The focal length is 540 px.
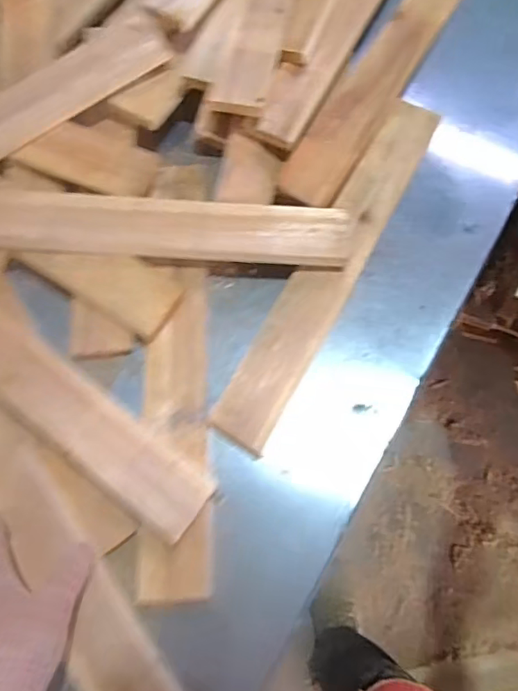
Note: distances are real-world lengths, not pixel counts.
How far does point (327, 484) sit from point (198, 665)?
0.206m

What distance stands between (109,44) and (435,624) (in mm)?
1271

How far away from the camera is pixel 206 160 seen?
726 millimetres

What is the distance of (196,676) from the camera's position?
21.49 inches

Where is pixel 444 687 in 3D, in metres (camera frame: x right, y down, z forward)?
(0.381, 0.693, 1.187)

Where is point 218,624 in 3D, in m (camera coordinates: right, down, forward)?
(-0.040, 0.268, 0.560)

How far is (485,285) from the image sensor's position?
1.071 m

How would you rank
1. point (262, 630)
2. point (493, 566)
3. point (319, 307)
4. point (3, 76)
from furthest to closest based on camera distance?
point (493, 566) → point (3, 76) → point (319, 307) → point (262, 630)

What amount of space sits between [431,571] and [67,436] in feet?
3.284

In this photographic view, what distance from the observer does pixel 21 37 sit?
0.698m

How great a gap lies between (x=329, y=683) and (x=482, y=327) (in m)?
0.735

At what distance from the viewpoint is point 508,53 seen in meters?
0.737

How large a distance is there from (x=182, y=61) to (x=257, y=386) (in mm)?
425

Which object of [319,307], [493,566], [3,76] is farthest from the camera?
[493,566]

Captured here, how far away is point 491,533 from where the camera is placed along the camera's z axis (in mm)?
1272

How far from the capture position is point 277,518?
0.579 m

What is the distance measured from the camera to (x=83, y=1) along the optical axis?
0.726 m

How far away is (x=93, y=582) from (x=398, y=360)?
0.380m

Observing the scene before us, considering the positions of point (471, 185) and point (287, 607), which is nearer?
point (287, 607)

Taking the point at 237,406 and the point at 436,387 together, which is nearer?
the point at 237,406

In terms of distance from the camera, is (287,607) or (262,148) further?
(262,148)

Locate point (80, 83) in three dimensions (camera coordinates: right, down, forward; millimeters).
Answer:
(-228, -335, 653)

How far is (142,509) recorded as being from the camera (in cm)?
53.3
